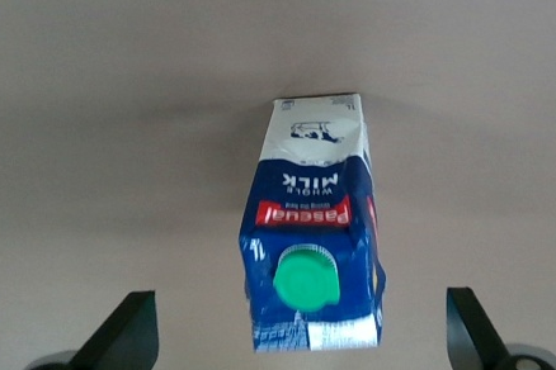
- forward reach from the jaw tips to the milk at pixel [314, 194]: 0.125m
